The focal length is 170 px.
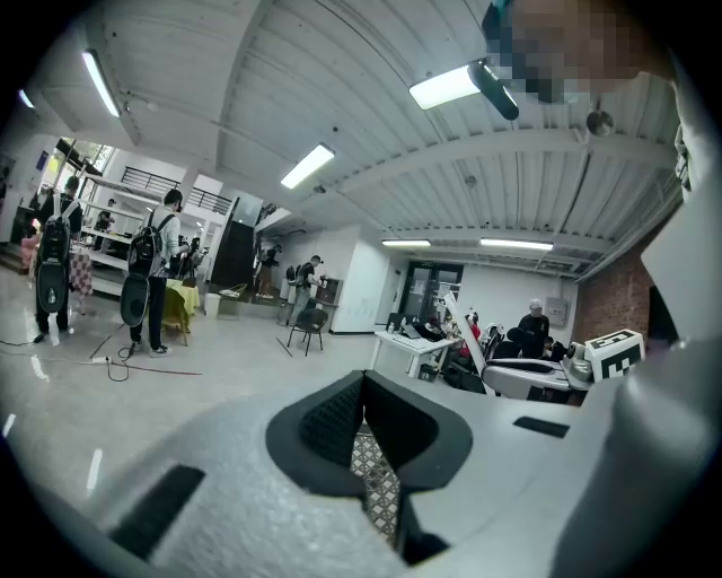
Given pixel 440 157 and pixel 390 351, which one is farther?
pixel 390 351

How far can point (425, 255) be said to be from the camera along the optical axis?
4568 mm

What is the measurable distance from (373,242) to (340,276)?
4.222 feet

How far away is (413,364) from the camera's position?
62.54 inches

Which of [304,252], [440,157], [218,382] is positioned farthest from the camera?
[304,252]

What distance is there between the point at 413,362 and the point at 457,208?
2.577 metres

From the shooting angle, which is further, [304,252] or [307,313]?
[304,252]

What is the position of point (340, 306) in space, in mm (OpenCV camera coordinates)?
(-495, 426, 3921)

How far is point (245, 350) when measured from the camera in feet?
6.525

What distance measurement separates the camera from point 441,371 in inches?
99.14

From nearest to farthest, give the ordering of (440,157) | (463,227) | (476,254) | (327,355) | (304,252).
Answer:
(440,157) → (327,355) → (463,227) → (476,254) → (304,252)

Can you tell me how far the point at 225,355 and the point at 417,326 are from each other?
8.671 ft

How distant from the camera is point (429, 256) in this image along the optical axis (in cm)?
449.5

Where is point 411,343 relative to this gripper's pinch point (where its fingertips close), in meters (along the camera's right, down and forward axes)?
(0.544, 0.564, 1.690)

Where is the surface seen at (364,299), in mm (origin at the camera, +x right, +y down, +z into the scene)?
(92, 300, 4412)

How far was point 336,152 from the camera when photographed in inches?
77.09

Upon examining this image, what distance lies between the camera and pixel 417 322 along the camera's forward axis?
8.205ft

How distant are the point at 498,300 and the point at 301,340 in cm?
454.1

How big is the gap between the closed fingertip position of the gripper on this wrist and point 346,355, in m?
3.015

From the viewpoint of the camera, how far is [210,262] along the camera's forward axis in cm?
418.2

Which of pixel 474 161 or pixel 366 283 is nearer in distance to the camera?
pixel 474 161

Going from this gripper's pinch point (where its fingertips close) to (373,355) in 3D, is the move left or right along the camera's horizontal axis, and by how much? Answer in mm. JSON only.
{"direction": "right", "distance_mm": 138}

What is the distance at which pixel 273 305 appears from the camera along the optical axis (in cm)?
386.9

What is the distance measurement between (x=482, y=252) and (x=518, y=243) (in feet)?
4.112

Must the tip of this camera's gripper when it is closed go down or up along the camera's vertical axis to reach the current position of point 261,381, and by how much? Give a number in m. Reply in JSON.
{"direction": "down", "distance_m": 0.931}

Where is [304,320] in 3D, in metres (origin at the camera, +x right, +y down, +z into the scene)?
(-0.993, 0.552, 2.840)

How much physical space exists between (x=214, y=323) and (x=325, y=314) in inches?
77.82
